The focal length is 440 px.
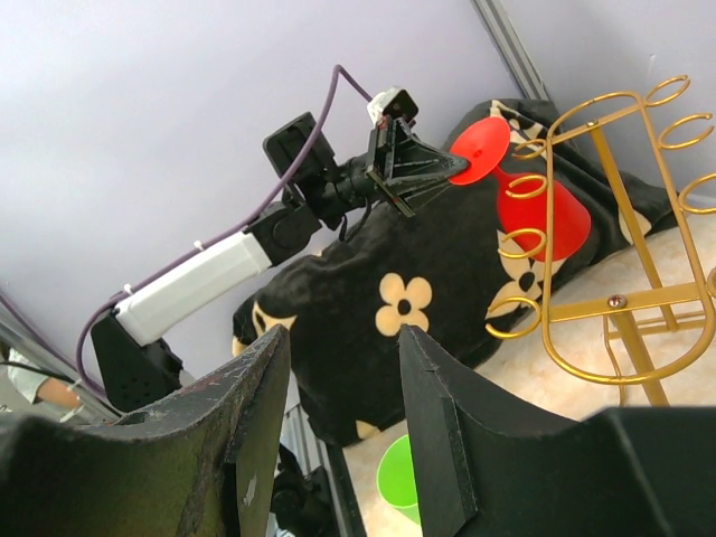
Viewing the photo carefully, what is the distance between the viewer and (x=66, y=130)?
0.70m

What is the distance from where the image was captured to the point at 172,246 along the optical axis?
79.6 cm

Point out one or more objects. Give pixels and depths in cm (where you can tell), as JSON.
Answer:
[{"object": "rack", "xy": [549, 257], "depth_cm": 28.9}, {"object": "glass", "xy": [538, 207]}]

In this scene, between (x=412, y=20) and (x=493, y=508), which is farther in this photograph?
(x=412, y=20)

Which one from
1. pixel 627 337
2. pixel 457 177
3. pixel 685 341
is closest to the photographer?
pixel 627 337

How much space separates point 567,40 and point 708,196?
1.071ft

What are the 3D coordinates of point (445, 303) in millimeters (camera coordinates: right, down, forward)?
(136, 49, 677)

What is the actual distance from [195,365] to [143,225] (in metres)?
0.29

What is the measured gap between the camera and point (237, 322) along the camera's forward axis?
32.48 inches

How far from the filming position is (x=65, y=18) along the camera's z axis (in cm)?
64.6

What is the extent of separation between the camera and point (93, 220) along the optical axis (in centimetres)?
75.2

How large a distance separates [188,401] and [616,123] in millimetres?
832

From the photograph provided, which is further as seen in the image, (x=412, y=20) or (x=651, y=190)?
(x=412, y=20)

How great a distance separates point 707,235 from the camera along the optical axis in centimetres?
63.4

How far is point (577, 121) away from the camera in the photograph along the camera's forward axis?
0.80 m

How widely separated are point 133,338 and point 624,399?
595 millimetres

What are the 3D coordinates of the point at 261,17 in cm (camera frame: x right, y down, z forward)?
(-15.6, -41.0, 69.9)

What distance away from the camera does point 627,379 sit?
0.651 ft
